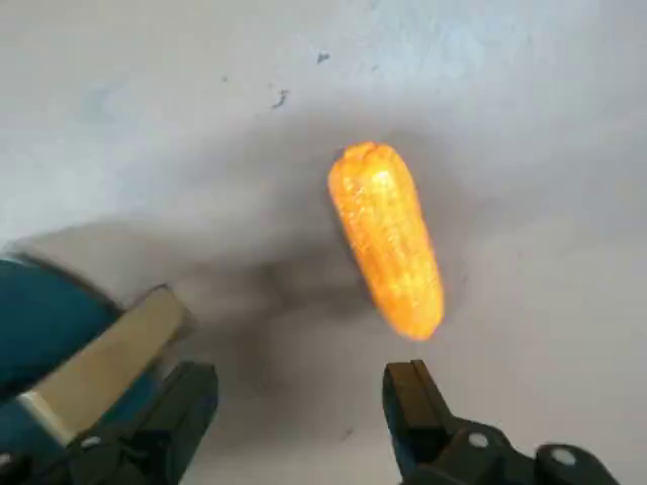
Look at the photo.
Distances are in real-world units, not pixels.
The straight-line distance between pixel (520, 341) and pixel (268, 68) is 250 mm.
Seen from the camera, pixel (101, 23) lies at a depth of 237 mm.
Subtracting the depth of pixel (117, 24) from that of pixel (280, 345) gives 65 mm.
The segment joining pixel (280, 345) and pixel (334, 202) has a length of 129 mm.
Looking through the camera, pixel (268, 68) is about 235 mm away.
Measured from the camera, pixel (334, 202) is 235 mm away.
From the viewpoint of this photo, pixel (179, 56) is 239 mm away.
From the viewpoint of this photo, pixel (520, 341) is 278 mm away.
